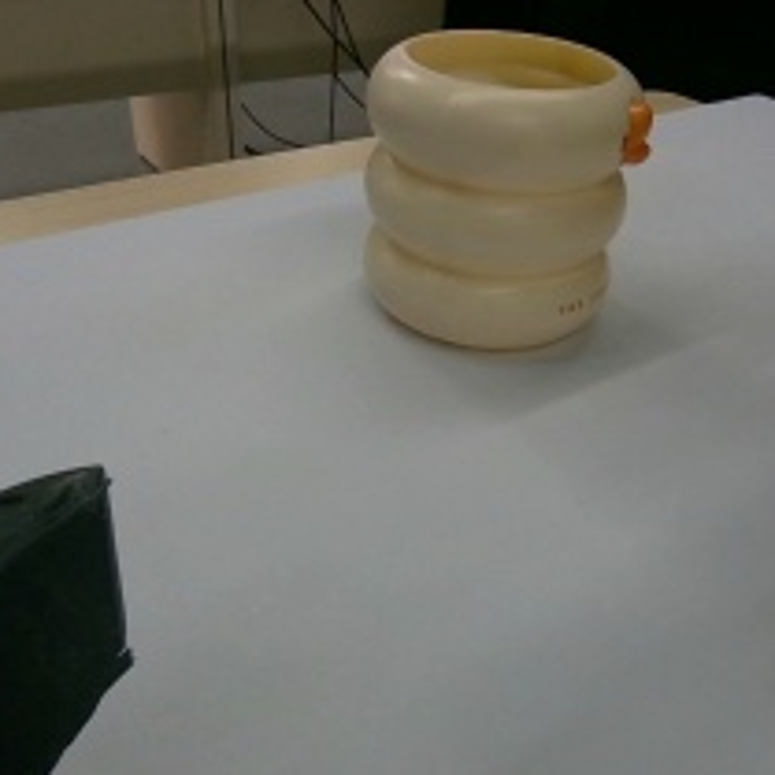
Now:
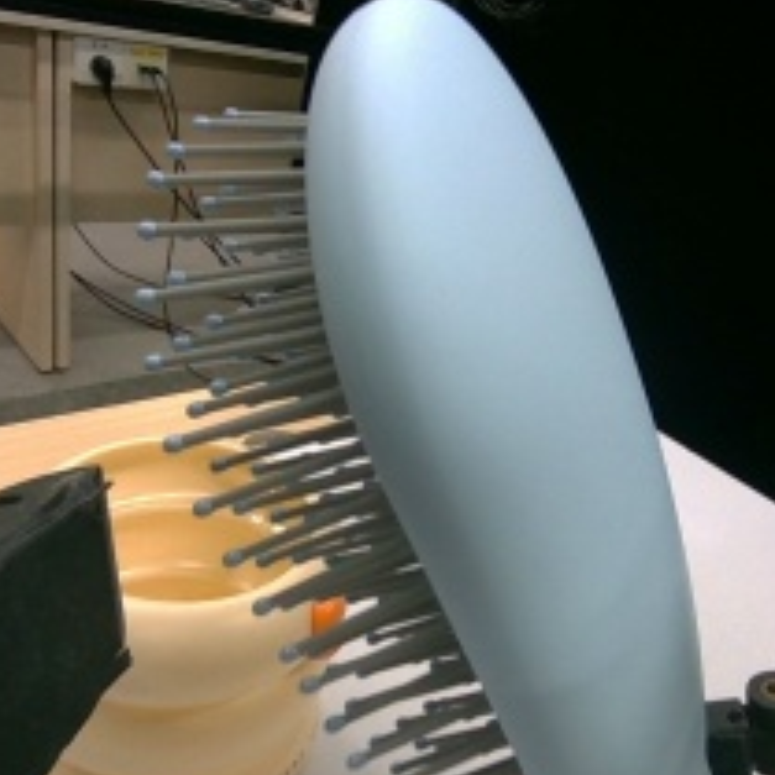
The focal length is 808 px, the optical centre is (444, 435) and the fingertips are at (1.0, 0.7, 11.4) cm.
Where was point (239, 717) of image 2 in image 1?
[566, 213]
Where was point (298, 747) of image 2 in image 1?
[608, 270]
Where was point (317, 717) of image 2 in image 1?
[618, 250]
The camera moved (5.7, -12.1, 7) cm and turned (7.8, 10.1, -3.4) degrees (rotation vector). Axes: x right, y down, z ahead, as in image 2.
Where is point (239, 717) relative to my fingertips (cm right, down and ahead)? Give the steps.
In image 1: (566, 213)
Lens distortion: small
Without the rotation = (566, 213) rotated by (-7.8, -10.1, 3.4) degrees = (430, 333)
Disparity in y = 333 - 717 = -384 px
Pixels from centre = 333 - 435 = -102 px
Depth = (focal length × move down - pixels from centre × move ahead) / disparity = (808 × (-12.1) - (-102) × 7) / (-384) = (-9776.8 - (-714)) / (-384) = -9062.8 / (-384) = 23.6 cm
Right of the camera = (x - centre x) × depth / focal length = (239 - 444) × 23.6 / 808 = -6.0 cm
Down from the camera = (y - centre y) × depth / focal length = (717 - 435) × 23.6 / 808 = 8.2 cm
Offset = (right, down, depth) - fingertips = (-6.0, 8.2, 23.6) - (1.0, 0.7, 11.4) = (-7.0, 7.5, 12.2) cm
If I closed now, would that point be between the fingertips? no
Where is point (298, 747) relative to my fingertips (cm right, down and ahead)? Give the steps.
In image 1: (608, 270)
Lens distortion: small
Without the rotation = (608, 270) rotated by (-7.8, -10.1, 3.4) degrees = (468, 390)
Disparity in y = 390 - 747 = -357 px
Pixels from centre = 390 - 435 = -45 px
Depth = (focal length × move down - pixels from centre × move ahead) / disparity = (808 × (-12.1) - (-45) × 7) / (-357) = (-9776.8 - (-315)) / (-357) = -9461.8 / (-357) = 26.5 cm
Right of the camera = (x - centre x) × depth / focal length = (298 - 444) × 26.5 / 808 = -4.8 cm
Down from the camera = (y - centre y) × depth / focal length = (747 - 435) × 26.5 / 808 = 10.2 cm
Offset = (right, down, depth) - fingertips = (-4.8, 10.2, 26.5) - (1.0, 0.7, 11.4) = (-5.8, 9.5, 15.1) cm
If I closed now, would that point be between the fingertips? no
